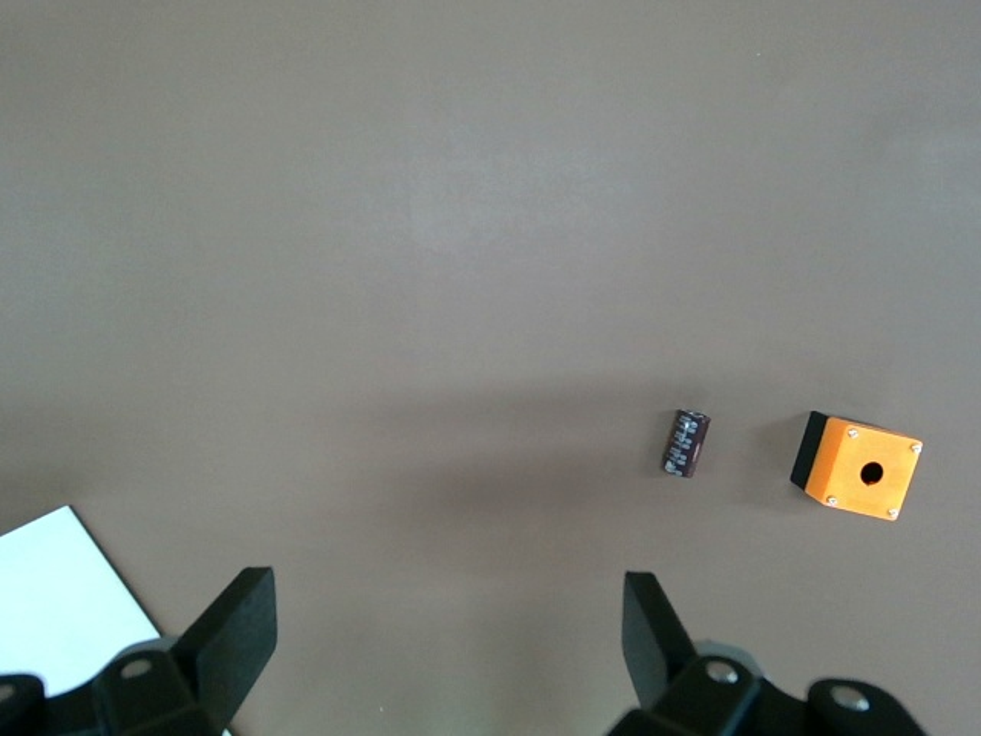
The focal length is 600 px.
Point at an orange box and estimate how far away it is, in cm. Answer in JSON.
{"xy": [856, 466], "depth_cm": 52.8}
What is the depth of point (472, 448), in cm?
59.7
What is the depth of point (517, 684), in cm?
63.6
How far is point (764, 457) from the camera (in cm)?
59.2
